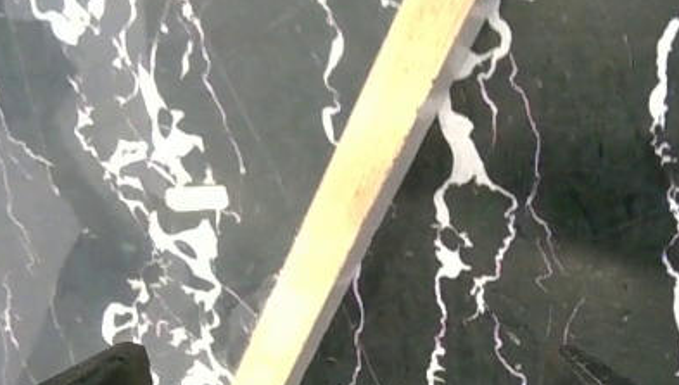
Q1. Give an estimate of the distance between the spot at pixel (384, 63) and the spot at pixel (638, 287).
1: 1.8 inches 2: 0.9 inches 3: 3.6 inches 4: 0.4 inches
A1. 3: 3.6 inches

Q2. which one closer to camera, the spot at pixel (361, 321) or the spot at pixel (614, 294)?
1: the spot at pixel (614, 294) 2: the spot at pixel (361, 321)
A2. 1: the spot at pixel (614, 294)

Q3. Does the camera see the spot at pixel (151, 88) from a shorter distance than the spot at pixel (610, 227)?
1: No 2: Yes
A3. 1: No

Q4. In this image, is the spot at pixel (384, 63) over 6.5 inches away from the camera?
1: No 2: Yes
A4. 2: Yes

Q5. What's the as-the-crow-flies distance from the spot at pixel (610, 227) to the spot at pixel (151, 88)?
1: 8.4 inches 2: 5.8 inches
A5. 2: 5.8 inches

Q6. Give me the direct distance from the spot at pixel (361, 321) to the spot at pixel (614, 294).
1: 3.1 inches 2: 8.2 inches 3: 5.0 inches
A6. 1: 3.1 inches

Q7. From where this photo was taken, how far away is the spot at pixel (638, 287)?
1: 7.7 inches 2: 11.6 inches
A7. 1: 7.7 inches

